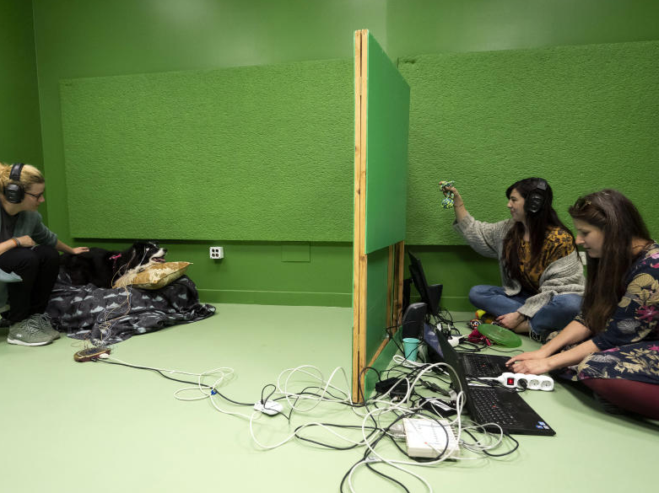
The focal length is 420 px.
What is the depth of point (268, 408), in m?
1.54
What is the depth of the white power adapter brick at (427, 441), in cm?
125.8
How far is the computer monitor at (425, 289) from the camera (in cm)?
236.5
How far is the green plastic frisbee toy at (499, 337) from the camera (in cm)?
224.2
